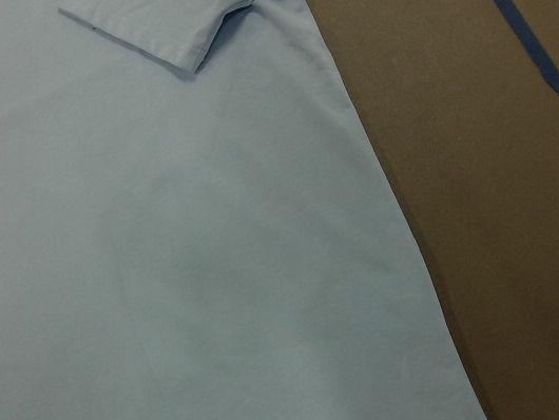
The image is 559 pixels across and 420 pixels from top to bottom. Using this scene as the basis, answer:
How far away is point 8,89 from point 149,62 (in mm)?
143

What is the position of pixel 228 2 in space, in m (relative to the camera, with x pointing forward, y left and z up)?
(0.381, 0.040, 0.161)

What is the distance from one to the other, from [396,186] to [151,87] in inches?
8.43

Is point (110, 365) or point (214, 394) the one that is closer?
point (214, 394)

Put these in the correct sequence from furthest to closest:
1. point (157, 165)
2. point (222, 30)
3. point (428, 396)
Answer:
point (222, 30), point (157, 165), point (428, 396)

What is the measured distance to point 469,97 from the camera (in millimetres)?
316

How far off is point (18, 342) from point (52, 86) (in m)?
0.22

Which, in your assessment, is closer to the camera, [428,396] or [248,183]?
[428,396]

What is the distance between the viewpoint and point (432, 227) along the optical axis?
0.30m

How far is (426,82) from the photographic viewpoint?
1.075 ft

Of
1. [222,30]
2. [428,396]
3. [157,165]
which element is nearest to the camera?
[428,396]

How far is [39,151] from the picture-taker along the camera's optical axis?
408mm

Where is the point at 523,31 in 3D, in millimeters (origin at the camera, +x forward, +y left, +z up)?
(319, -159, 117)

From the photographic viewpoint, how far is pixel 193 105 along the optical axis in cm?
37.9

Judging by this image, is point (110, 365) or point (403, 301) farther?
point (110, 365)

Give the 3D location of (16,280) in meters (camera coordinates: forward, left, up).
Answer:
(0.373, 0.202, -0.054)

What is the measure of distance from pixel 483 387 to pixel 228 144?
22.8cm

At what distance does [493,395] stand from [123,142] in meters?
0.31

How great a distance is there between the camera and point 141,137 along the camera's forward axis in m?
0.38

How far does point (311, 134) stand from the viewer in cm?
34.0

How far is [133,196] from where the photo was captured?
0.37 meters

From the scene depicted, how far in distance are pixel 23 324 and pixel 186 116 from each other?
196 millimetres

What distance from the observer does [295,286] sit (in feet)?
1.02
